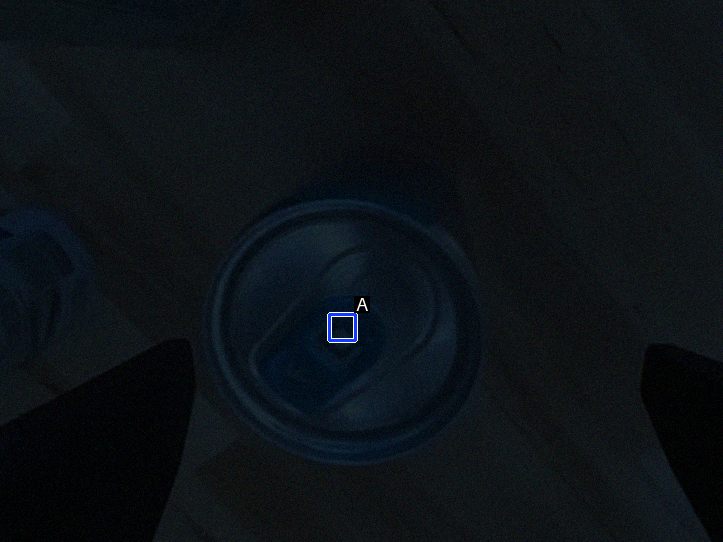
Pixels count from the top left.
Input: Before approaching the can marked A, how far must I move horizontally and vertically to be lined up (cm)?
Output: 1.7 centimetres to the left; 0.6 centimetres up
